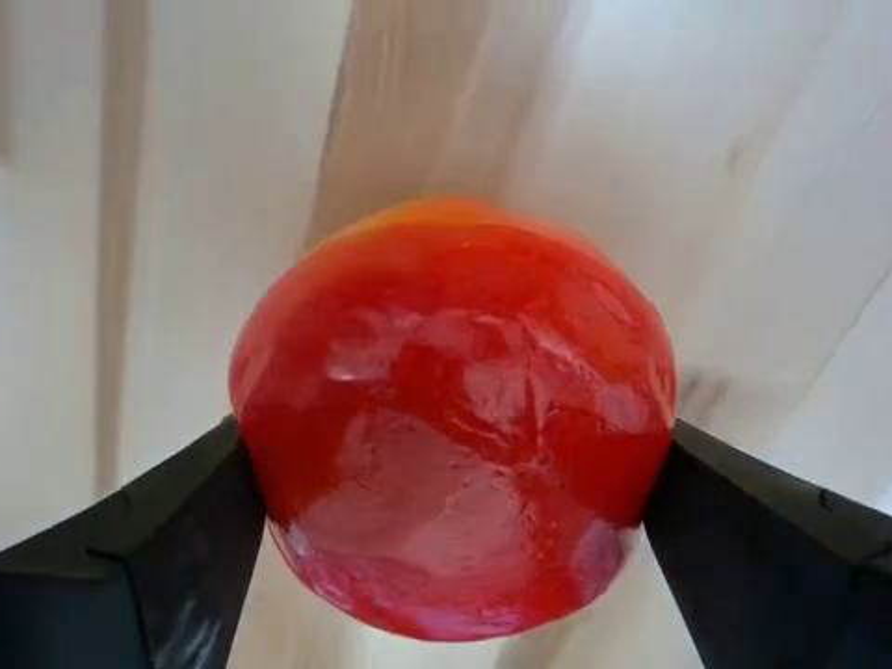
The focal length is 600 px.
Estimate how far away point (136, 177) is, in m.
0.122
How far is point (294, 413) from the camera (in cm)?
8.3
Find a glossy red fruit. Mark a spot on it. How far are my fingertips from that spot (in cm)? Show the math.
Where the fingertips would meet: at (454, 442), depth ≈ 10.9 cm
Glossy red fruit: at (454, 378), depth ≈ 7.8 cm
Forward = object depth - fingertip depth = 7.8 - 10.9 = -3.1 cm
Right of the fingertips ≈ -0.3 cm
Down from the fingertips ≈ -1.4 cm
Total distance = √(forward² + right² + down²) = √((-3.1)² + (-0.3)² + (-1.4)²) = 3.4 cm
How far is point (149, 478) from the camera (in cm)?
7.8
